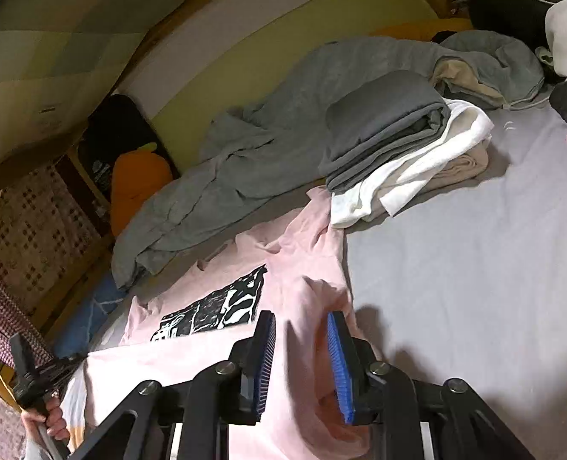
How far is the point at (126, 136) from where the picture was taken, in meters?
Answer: 1.088 meters
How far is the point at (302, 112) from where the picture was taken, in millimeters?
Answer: 753 millimeters
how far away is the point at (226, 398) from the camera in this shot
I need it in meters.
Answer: 0.064 meters
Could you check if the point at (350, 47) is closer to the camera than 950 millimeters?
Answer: yes
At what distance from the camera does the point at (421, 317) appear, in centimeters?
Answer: 15.0 centimeters
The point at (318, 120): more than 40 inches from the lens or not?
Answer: no
